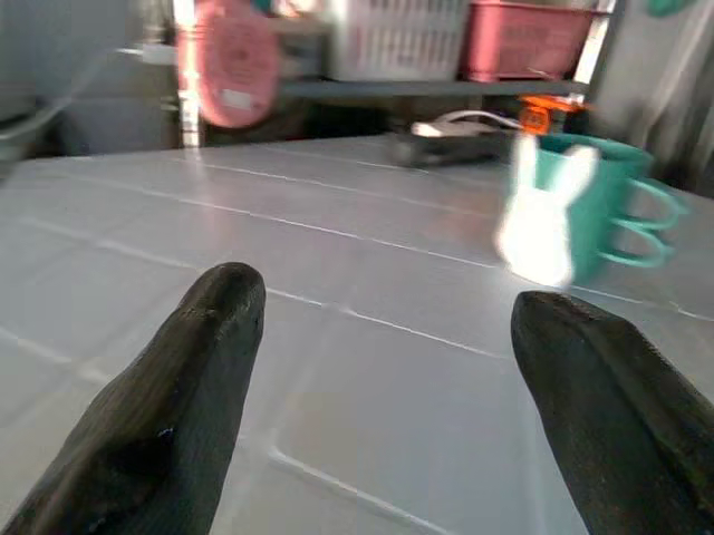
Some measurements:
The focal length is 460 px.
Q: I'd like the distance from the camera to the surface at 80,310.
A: Maybe 26.7 cm.
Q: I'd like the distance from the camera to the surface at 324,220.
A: Maybe 40.8 cm.
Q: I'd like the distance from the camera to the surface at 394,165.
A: Maybe 58.2 cm.
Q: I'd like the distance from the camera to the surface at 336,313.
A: Maybe 27.4 cm.
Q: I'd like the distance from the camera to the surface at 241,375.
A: Maybe 8.6 cm.
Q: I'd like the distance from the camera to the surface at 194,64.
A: Maybe 53.0 cm.
